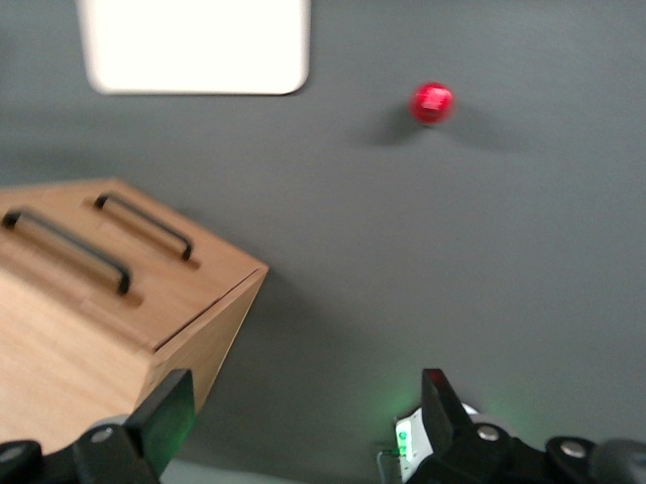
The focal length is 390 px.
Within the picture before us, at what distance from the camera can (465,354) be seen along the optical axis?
2.266 feet

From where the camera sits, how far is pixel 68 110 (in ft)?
2.298

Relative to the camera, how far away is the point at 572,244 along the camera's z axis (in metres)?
0.612

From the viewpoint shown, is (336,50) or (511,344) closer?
(336,50)

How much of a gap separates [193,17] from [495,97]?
1.608 feet

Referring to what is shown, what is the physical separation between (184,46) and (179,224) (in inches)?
11.65

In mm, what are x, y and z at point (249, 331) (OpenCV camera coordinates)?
(-151, 172, 755)

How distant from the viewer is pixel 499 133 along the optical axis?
1.934 ft

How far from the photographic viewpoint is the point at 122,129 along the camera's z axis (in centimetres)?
69.3

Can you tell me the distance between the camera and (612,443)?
4.25 inches

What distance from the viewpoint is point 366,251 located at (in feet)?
2.207

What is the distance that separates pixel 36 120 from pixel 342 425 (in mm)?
825

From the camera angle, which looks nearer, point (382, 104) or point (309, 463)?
point (382, 104)

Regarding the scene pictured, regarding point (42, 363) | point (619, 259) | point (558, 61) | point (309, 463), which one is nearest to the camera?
point (42, 363)

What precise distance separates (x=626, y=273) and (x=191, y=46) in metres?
0.789

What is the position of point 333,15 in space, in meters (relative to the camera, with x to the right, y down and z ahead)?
(0.009, -0.345, 0.586)

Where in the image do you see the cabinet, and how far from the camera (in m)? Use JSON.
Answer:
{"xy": [193, 314], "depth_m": 0.485}

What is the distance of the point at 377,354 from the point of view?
2.365ft
